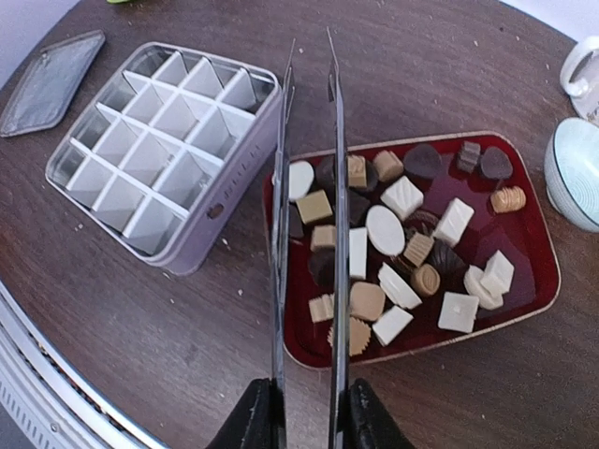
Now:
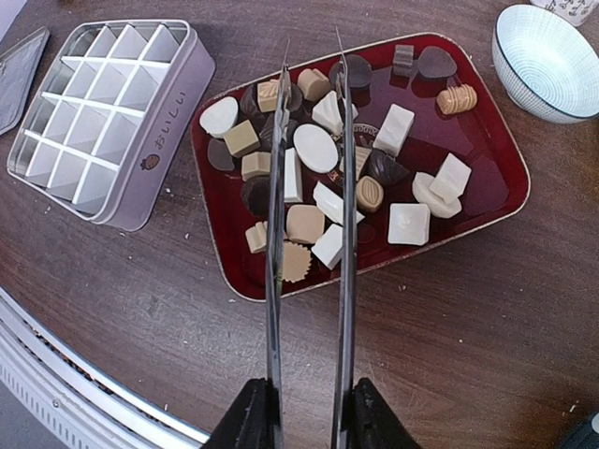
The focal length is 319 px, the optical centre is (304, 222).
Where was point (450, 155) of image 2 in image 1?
[498, 252]
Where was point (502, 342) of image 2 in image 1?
[516, 419]
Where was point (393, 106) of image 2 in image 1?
[456, 200]
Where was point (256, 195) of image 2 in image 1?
[327, 269]
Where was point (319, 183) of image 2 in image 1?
[385, 265]
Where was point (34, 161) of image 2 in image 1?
[79, 175]
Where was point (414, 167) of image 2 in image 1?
[467, 260]
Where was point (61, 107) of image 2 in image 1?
[119, 125]
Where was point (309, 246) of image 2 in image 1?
[370, 323]
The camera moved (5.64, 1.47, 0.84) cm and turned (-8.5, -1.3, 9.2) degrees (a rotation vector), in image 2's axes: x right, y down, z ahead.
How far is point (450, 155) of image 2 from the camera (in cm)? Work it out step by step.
Same point in image 1: (498, 252)
Lens distortion: too large to triangulate
Depth by eye ≈ 21.2 cm
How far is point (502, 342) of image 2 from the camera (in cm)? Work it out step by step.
Same point in image 1: (516, 419)
Lens distortion: too large to triangulate
Depth by eye ≈ 20.1 cm
